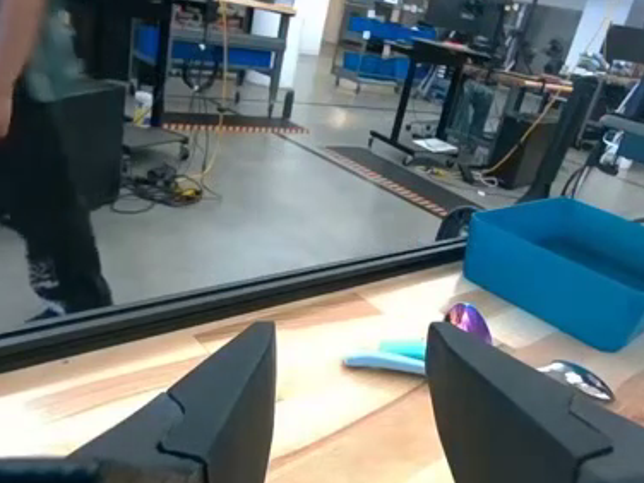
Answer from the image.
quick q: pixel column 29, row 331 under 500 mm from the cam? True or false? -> true
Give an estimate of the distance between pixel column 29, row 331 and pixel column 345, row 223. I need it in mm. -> Approximately 2827 mm.
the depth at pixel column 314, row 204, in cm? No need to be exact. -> 333 cm.
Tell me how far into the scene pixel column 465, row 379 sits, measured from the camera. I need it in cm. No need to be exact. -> About 9 cm.
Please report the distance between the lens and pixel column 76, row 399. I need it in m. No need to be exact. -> About 0.32 m from the camera.
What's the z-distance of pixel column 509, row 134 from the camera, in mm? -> Roughly 4497 mm from the viewpoint.
